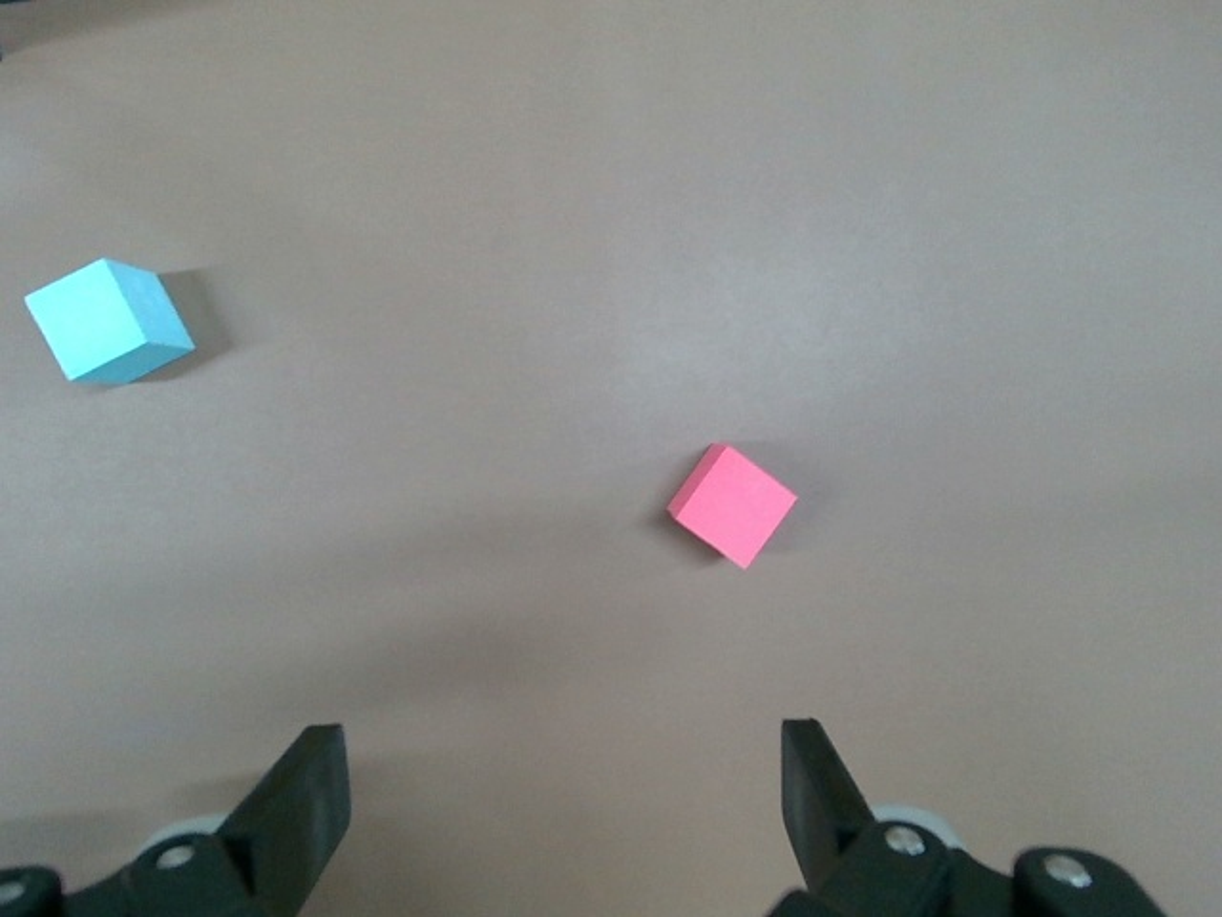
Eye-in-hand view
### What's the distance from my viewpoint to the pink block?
49.0 cm

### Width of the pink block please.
6.6 cm

